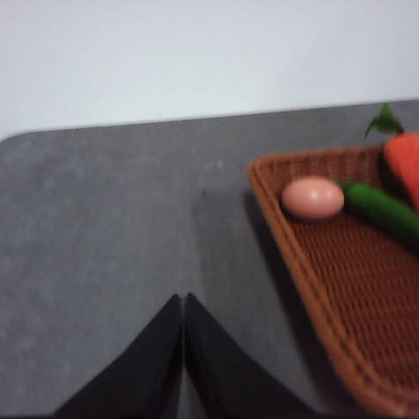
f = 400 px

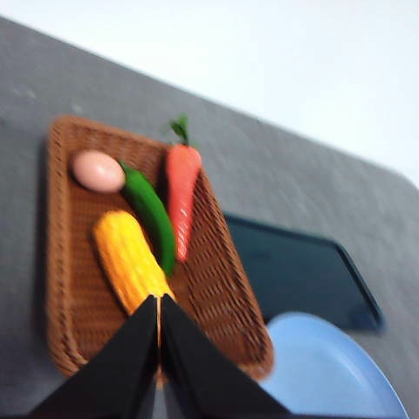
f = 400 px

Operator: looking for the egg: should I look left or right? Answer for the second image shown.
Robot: left
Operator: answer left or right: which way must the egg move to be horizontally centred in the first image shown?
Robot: left
